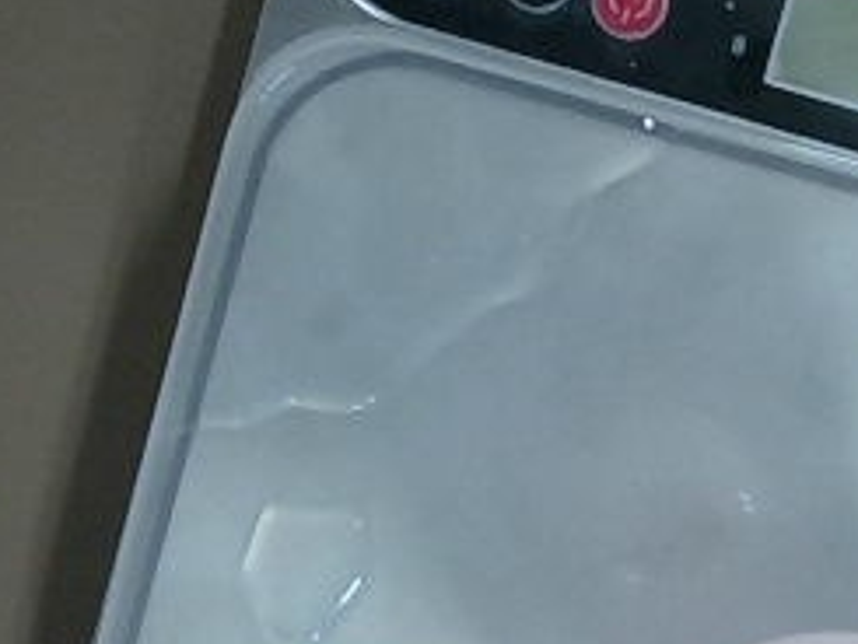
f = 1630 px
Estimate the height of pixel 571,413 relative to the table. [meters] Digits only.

0.037

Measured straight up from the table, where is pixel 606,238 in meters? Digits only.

0.038

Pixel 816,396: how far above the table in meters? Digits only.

0.038

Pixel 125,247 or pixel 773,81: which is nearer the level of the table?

pixel 125,247

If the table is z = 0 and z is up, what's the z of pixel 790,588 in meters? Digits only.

0.038

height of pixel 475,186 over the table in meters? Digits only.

0.038

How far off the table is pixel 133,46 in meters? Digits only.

0.000

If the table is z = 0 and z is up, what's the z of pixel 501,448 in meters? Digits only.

0.037

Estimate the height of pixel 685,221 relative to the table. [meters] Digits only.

0.037

